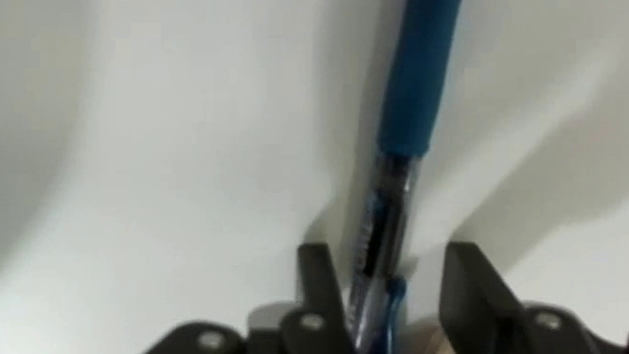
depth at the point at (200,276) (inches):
6.5
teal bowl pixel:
Not visible
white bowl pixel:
No white bowl in this image
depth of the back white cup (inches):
Can't see any back white cup
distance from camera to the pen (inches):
5.6
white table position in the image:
(175,108)
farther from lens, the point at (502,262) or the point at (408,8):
point at (502,262)
